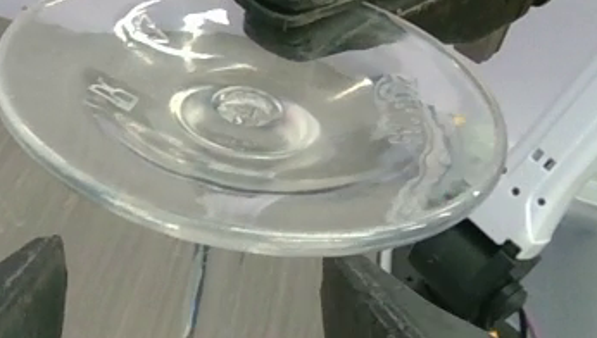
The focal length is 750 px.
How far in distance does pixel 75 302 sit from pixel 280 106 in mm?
533

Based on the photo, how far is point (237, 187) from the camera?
0.09 metres

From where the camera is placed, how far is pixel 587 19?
0.78 meters

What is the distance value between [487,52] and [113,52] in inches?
4.93

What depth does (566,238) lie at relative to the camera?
32.71 inches

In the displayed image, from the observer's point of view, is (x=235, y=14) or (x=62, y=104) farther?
(x=235, y=14)

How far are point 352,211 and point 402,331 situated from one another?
19 millimetres

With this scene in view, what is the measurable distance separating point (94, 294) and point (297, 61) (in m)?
0.53

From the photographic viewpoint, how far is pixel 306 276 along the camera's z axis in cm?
68.5

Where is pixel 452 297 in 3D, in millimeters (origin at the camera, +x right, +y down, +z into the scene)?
(113, 96, 579)

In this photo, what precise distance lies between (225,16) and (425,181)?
4.2 cm

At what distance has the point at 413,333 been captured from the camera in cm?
9.8

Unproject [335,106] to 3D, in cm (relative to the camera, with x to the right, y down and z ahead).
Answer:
(0.5, -0.9, 10.7)

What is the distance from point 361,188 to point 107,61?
1.50 inches

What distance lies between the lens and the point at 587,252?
2.706ft

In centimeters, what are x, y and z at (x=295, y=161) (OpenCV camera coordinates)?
(-0.1, -0.1, 9.7)

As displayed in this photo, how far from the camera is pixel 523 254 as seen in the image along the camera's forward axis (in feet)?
1.82

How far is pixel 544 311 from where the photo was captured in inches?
29.17

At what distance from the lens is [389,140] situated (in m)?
0.10

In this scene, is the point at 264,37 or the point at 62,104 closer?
the point at 62,104
